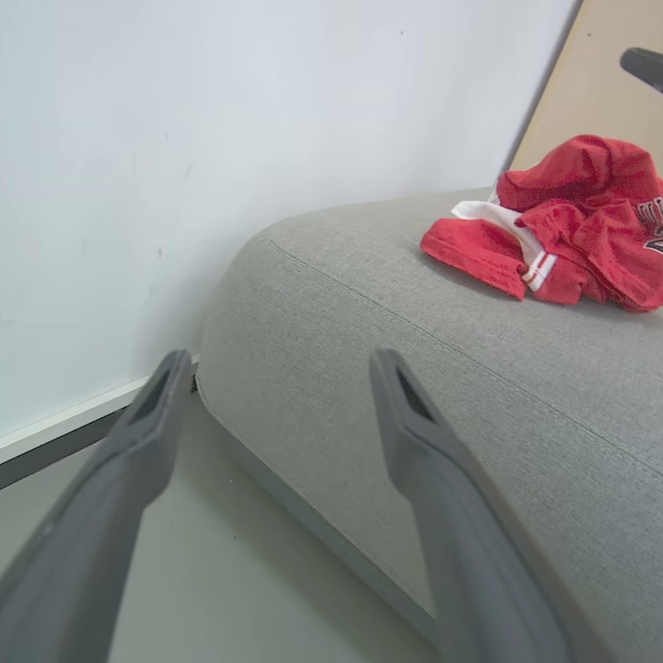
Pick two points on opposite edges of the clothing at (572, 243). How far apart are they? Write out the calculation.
Actual size ≈ 13.8 cm
Endpoints: (567, 304), (582, 136)
Size in the image = √((582 − 567)² + (304 − 136)²) = 169 px
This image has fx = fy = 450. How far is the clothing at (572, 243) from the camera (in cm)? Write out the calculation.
Depth = focal length × actual size ÷ size in the image = 450 × 13.8 ÷ 169 = 36.7 cm
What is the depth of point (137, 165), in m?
0.424
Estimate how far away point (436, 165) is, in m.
0.886
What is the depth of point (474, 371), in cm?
33.8
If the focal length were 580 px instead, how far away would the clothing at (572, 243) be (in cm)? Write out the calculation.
Depth = focal length × actual size ÷ size in the image = 580 × 13.8 ÷ 169 = 47.4 cm
